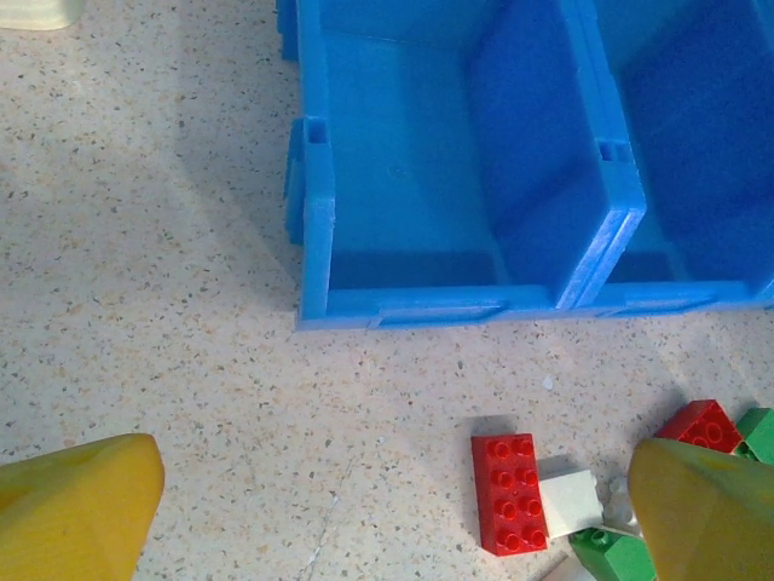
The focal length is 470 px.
Query: If the robot shifts sideways to the camera's right, does it go away from or toward the red brick located at <508, 492>?
Result: toward
Query: In a horizontally flipped, selfie-style version of this photo, is the red brick located at <508, 492> on the right or left?
Result: left
